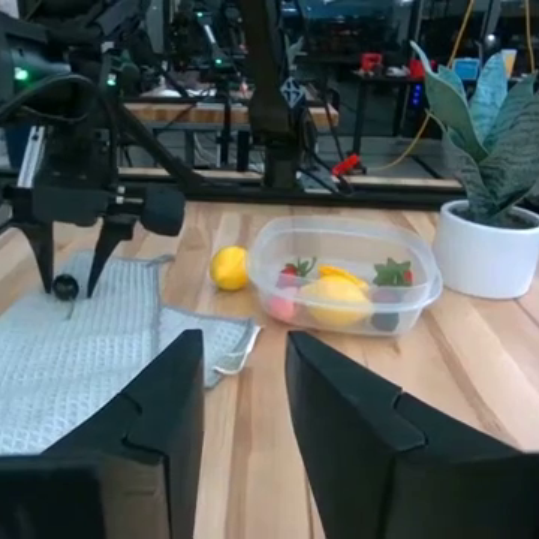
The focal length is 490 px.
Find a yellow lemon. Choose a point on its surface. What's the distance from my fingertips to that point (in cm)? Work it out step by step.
Where the fingertips would meet: pixel (257, 351), depth: about 10.9 cm
Yellow lemon: pixel (228, 267), depth: about 46.7 cm
Ahead = object depth - fingertip depth = 46.7 - 10.9 = 35.8 cm
Right of the fingertips: about 0.6 cm
Down from the fingertips: about -1.9 cm
Distance = sqrt(ahead^2 + right^2 + down^2) = sqrt(35.8^2 + 0.6^2 + (-1.9)^2) = 35.9 cm
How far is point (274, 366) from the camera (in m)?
0.375
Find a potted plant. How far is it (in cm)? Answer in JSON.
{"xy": [503, 129], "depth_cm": 41.7}
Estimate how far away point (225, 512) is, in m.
0.258
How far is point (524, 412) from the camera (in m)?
0.328
